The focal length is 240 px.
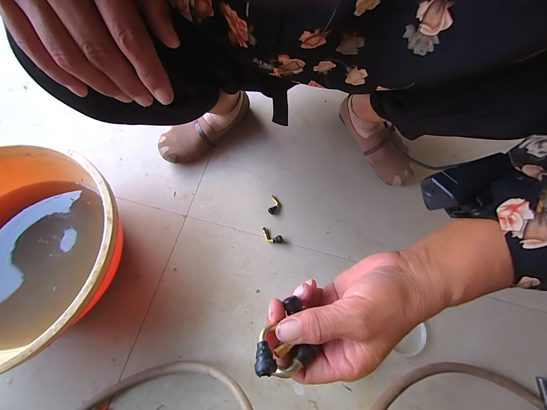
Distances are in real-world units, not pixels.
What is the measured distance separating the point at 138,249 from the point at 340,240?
0.429 meters

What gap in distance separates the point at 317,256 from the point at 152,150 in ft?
1.524

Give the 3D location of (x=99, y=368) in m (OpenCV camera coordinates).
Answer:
(-0.309, 0.291, 0.430)

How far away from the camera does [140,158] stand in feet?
1.921

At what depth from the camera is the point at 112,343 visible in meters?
0.446

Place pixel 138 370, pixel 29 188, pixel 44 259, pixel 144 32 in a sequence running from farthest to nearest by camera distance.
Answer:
pixel 44 259 > pixel 29 188 > pixel 138 370 > pixel 144 32

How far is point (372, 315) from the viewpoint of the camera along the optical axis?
16.4cm

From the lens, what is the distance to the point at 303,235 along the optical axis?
1.738ft

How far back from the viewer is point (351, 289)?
180 millimetres

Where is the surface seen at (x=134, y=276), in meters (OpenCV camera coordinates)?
(-0.279, 0.143, 0.488)

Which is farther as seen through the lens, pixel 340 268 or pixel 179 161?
pixel 179 161

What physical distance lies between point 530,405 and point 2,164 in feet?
3.429

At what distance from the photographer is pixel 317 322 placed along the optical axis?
169 mm

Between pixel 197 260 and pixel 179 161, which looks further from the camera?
pixel 179 161

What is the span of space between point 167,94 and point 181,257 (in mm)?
389

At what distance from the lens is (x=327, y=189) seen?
57.0 centimetres

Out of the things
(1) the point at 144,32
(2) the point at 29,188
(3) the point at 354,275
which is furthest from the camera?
(2) the point at 29,188

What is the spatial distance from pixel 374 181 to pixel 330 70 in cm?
40.3

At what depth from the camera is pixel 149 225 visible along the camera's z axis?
52.3cm

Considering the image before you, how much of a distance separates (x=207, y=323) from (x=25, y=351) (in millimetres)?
247

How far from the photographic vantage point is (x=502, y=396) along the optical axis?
436 millimetres

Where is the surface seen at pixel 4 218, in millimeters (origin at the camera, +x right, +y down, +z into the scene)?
(-575, 29, 518)
